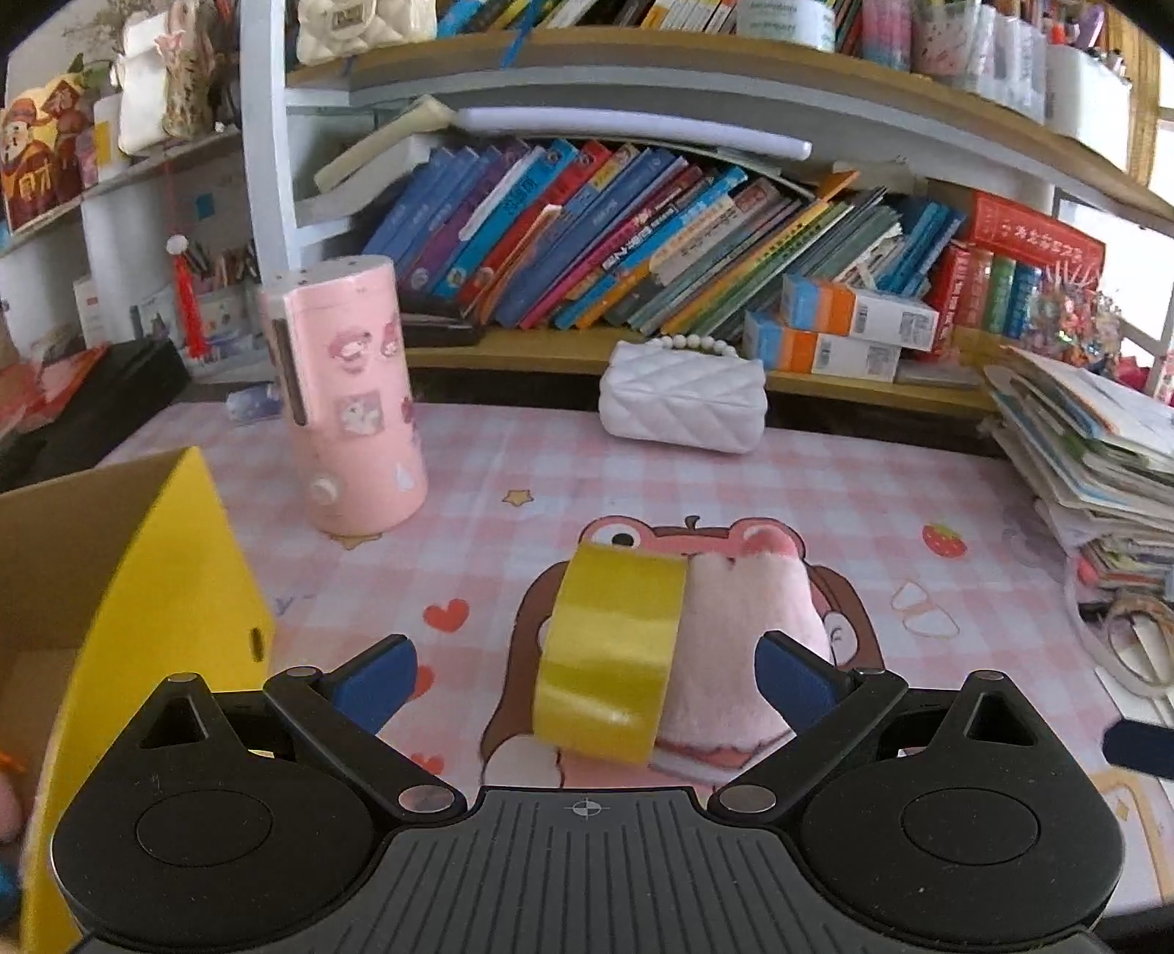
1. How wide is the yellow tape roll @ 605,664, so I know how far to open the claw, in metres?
0.042m
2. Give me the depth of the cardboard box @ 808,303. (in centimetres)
42.3cm
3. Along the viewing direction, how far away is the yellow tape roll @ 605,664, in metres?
0.175m
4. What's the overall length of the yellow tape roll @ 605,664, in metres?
0.078m
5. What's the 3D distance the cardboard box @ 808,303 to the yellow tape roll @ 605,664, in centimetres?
38.3cm
